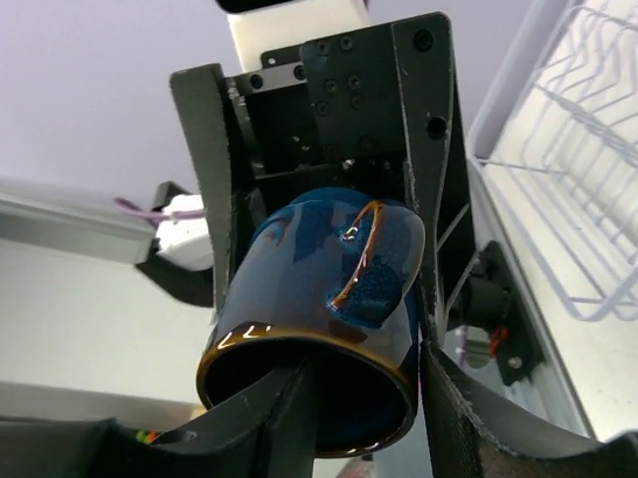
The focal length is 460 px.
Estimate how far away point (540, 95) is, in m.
0.610
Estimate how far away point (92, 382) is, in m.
2.302
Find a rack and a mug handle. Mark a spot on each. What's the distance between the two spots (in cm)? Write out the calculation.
Rack: at (610, 172), depth ≈ 46.2 cm
Mug handle: at (383, 276), depth ≈ 11.6 cm
Offset across the image ≈ 25.8 cm
Depth offset = 46.2 - 11.6 = 34.6 cm
Distance = √(offset across the image² + depth offset²) = √(25.8² + 34.6²) = 43.2 cm
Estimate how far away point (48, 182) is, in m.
0.730
